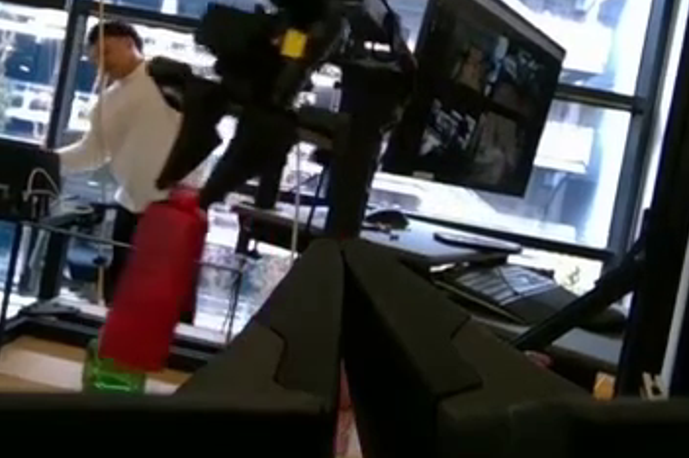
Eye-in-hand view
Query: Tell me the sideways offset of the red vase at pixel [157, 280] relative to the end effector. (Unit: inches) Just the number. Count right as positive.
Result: -3.8
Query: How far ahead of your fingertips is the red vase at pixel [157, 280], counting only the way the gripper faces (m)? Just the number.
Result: 0.296
